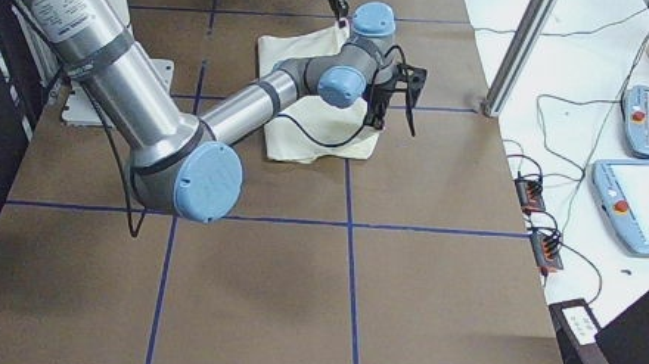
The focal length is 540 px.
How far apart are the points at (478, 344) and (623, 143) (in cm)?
87.2
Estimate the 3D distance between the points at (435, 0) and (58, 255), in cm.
140.6
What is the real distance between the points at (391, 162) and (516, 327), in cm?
48.1
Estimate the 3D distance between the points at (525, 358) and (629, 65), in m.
1.18
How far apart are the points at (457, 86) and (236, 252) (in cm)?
81.9
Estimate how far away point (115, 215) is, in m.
1.24
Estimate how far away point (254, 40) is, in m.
1.61
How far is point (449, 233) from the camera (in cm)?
122.2
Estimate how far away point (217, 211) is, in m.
0.78
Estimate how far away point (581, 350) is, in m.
1.10
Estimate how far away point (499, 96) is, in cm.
137.4
